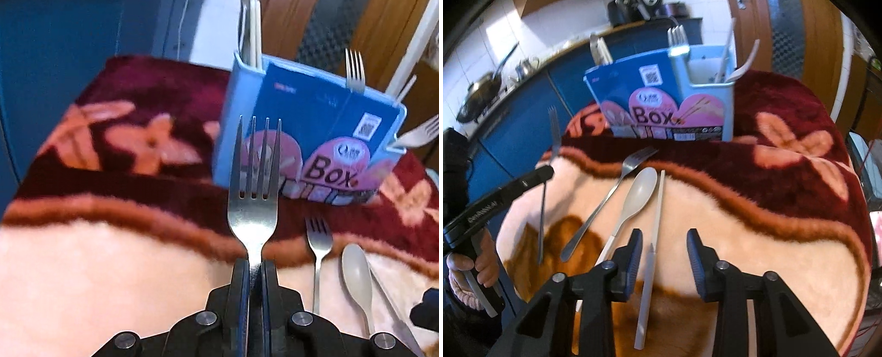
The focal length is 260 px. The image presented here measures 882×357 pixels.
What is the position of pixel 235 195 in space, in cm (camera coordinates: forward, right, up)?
(14.5, 0.9, -1.0)

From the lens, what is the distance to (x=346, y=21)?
111.9 centimetres

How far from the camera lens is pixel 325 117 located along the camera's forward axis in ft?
0.612

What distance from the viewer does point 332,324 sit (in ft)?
0.225

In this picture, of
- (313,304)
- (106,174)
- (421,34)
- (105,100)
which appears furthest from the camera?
(421,34)

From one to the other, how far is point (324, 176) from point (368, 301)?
116 millimetres

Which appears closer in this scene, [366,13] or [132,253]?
[132,253]

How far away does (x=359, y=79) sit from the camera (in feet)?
0.761

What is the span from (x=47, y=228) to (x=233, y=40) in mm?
1491

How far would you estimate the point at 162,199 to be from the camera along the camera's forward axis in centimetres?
20.9

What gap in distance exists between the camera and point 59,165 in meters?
0.236

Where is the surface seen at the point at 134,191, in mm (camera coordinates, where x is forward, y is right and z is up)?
(211, -71, -10)

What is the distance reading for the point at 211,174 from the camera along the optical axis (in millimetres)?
266

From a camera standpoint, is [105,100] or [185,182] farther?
[105,100]

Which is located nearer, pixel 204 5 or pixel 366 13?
pixel 366 13

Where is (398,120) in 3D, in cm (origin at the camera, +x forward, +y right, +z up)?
(18.8, 15.3, 5.5)

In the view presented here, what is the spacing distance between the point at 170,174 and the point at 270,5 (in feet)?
4.403

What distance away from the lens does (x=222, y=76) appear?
457 mm

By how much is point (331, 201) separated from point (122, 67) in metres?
0.388

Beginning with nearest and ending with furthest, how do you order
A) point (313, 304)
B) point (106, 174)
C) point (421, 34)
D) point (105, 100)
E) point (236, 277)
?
point (236, 277) → point (313, 304) → point (106, 174) → point (105, 100) → point (421, 34)

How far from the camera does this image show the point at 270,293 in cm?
8.8

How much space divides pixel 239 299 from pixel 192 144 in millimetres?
213

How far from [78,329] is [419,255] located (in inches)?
12.40
